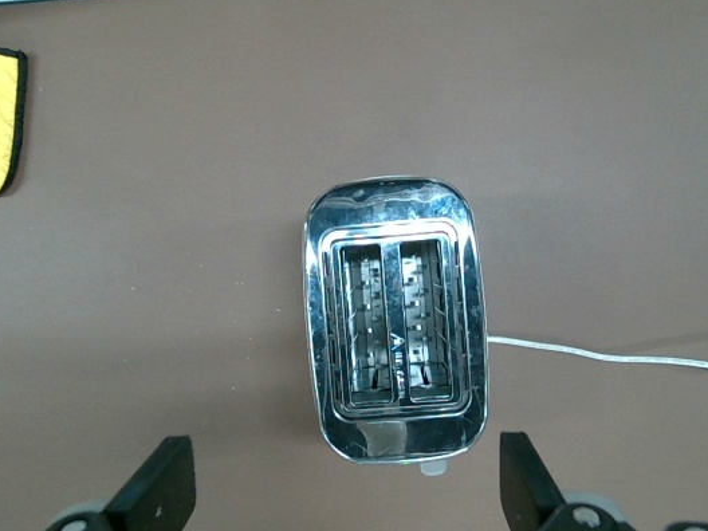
Input: Point column 200, row 461 is how far from the camera? [centimetres]
Output: Somewhere near 65.1 centimeters.
Input: how far apart point column 397, row 405 and point column 195, row 150
[centimetres]
Output: They're about 40.6 centimeters apart.
Input: What is the depth value of point column 530, row 74? [centimetres]
Output: Estimated at 62.0 centimeters.
Input: camera to point column 397, row 405 distance pls
[centimetres]
Output: 45.5 centimeters, roughly.
Input: Report the depth value at point column 469, row 455. [centimetres]
Output: Depth: 62.6 centimeters.
Input: Check whether the distance from the camera to point column 195, row 150 is below 100 centimeters.
Output: Yes
Input: What distance separates point column 506, row 161 from the camera? [centimetres]
Output: Point column 506, row 161 sits about 62.2 centimeters away.
Input: i need the depth for point column 86, row 220
[centimetres]
Output: Approximately 66.2 centimeters.
